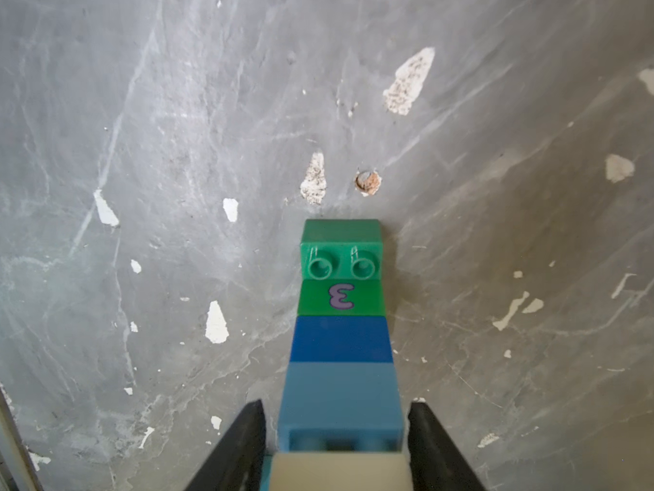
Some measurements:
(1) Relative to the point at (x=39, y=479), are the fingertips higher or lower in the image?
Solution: higher
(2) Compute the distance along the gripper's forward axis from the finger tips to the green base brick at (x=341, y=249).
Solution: 43 mm
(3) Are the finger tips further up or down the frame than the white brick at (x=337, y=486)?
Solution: up
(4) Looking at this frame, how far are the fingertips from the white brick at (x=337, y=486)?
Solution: 28 mm
